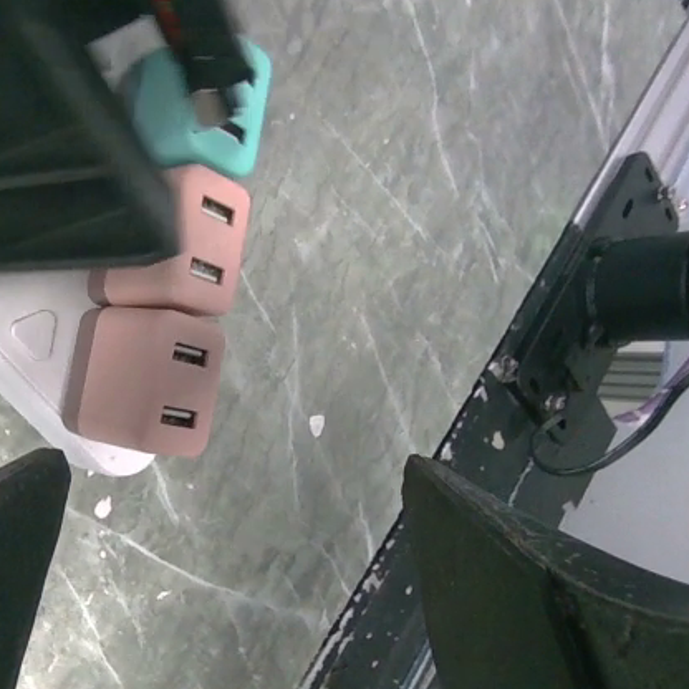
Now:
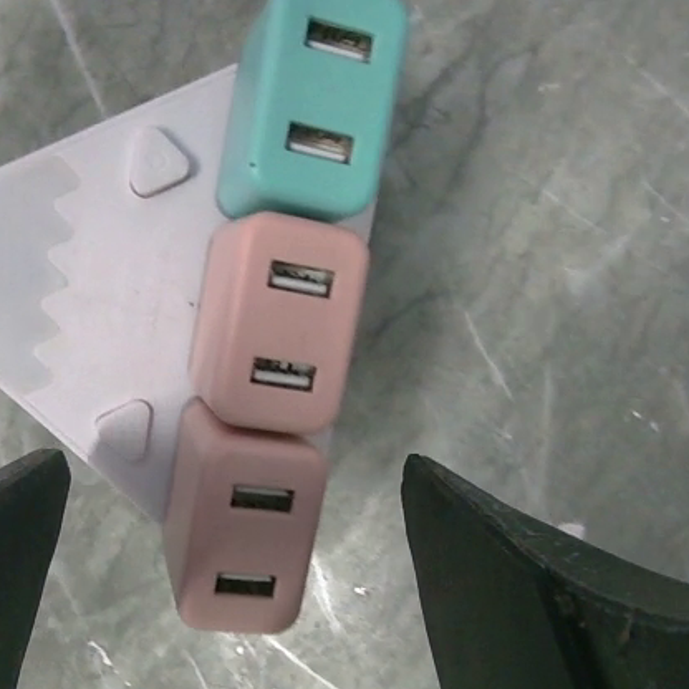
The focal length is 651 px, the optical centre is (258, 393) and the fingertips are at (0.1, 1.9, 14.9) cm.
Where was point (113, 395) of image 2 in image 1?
[24, 305]
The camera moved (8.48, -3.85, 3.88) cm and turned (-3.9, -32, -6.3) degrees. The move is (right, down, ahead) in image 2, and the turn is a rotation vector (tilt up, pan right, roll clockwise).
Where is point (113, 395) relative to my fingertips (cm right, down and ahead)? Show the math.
Match in image 1: (24, 305)
Lens distortion: small
With the camera's turn undone = (24, 305) rotated by (3.9, 32, 6.3) degrees = (411, 258)
Disparity in x = 411 - 113 = 298 px
Pixels from centre = 411 - 258 = 153 px
Depth = (focal length * move right - pixels from centre * move ahead) / disparity = (651 * 8.48 - 153 * 3.88) / 298 = (5520.48 - 593.64) / 298 = 4926.84 / 298 = 16.5 cm
Right of the camera = (x - centre x) * depth / focal length = (113 - 258) * 16.5 / 651 = -3.7 cm
Down from the camera = (y - centre y) * depth / focal length = (395 - 393) * 16.5 / 651 = 0.1 cm
From the fingertips = (right, down, depth) - fingertips = (-3.7, 0.1, 16.5) - (0.1, 1.9, 14.9) = (-3.8, -1.8, 1.6) cm
If I closed now, would that point be between the fingertips? no
